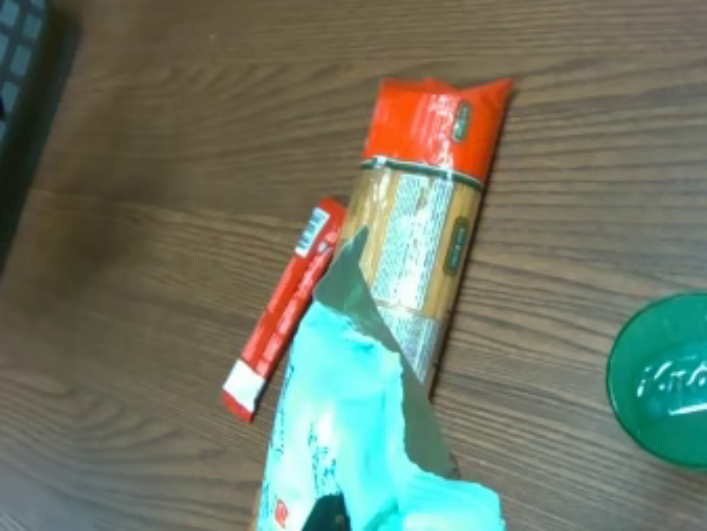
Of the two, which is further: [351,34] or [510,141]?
[351,34]

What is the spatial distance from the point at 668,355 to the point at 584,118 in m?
0.176

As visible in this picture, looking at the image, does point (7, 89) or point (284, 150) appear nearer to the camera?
point (284, 150)

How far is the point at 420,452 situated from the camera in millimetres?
92

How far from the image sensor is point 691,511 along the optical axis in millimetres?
300

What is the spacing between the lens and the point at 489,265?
0.386 metres

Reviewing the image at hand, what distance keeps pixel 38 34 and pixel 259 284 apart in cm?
36.5

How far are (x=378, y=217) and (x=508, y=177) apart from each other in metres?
0.079

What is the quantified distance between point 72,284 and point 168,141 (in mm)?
152

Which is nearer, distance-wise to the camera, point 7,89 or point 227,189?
point 227,189

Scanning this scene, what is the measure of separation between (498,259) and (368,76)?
0.170 m

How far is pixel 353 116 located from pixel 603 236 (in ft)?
0.645

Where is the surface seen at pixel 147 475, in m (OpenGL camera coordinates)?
(-0.148, -0.153, -0.498)

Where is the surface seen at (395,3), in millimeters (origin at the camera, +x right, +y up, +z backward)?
(30, 182, -476)

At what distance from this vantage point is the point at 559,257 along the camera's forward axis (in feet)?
1.198

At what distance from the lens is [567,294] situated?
0.357m

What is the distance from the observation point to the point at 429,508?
0.082 metres

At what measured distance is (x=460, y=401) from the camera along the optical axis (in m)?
0.376

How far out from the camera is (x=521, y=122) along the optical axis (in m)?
0.398

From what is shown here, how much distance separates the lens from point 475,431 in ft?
1.204

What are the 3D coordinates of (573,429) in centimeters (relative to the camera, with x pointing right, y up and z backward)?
(11.2, -8.3, -33.8)

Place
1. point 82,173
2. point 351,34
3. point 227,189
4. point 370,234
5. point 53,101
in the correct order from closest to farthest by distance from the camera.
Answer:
point 370,234 < point 351,34 < point 227,189 < point 82,173 < point 53,101

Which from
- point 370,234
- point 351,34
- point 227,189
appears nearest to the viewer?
point 370,234
